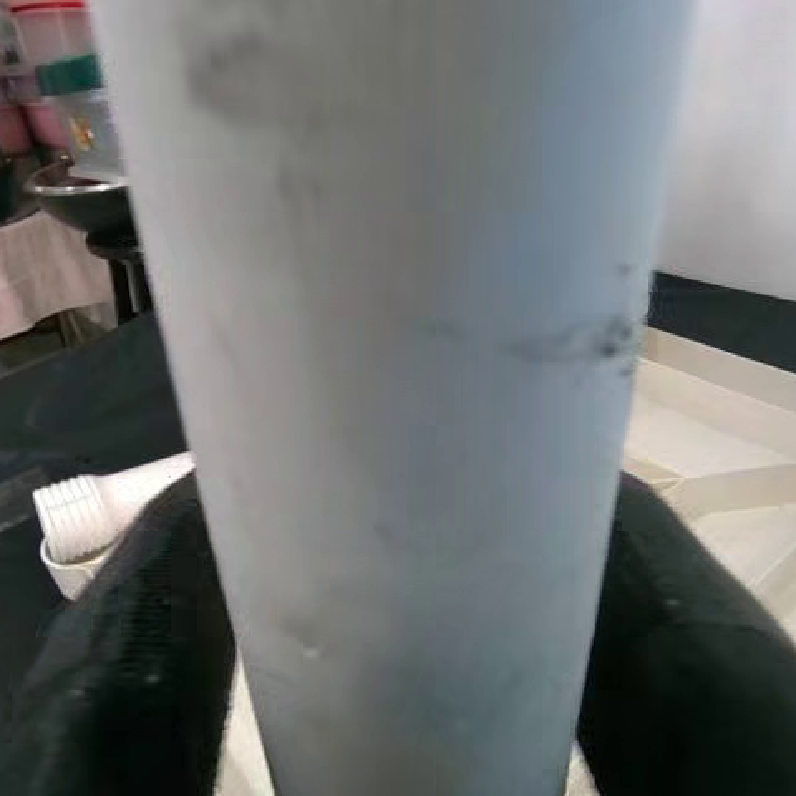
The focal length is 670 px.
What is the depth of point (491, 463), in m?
0.055
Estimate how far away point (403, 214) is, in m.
0.047
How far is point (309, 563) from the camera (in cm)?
5.6
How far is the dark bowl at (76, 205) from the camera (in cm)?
96.3
